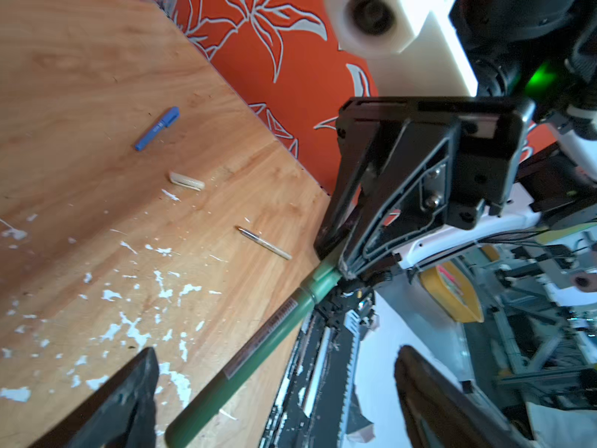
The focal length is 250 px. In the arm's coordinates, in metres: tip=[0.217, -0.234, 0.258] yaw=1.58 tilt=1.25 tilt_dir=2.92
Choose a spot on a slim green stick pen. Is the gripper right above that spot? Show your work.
Slim green stick pen: at (246, 360)
Spot straight below the gripper: (244, 372)
Offset right in the image: about 0.000 m
Offset up in the image: about 0.004 m
Image right, in the arm's axes = (cos(yaw), sin(yaw)) = (cos(1.58), sin(1.58)) = (-0.009, 1.000)
Image up, in the arm's axes = (-sin(yaw), cos(yaw)) = (-1.000, -0.009)
Move = offset right * image right + offset up * image up = 0.000 * (-0.009, 1.000) + 0.004 * (-1.000, -0.009) = (-0.004, 0.000) m
New position = tip + move = (0.217, -0.234) + (-0.004, 0.000) = (0.213, -0.234) m
Length of the move = sqrt((-0.004)^2 + 0.000^2) = 0.004 m
Lined up (within 0.02 m)? 0.004 < 0.02, so yes
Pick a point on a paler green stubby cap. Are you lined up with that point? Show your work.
Paler green stubby cap: at (323, 280)
Spot straight below the gripper: (244, 372)
Offset right in the image: about 0.028 m
Offset up in the image: about 0.038 m
Image right, in the arm's axes = (cos(yaw), sin(yaw)) = (cos(1.58), sin(1.58)) = (-0.009, 1.000)
Image up, in the arm's axes = (-sin(yaw), cos(yaw)) = (-1.000, -0.009)
Move = offset right * image right + offset up * image up = 0.028 * (-0.009, 1.000) + 0.038 * (-1.000, -0.009) = (-0.038, 0.028) m
New position = tip + move = (0.217, -0.234) + (-0.038, 0.028) = (0.179, -0.206) m
Length of the move = sqrt((-0.038)^2 + 0.028^2) = 0.047 m
Lined up (within 0.02 m)? 0.047 >= 0.02, so no
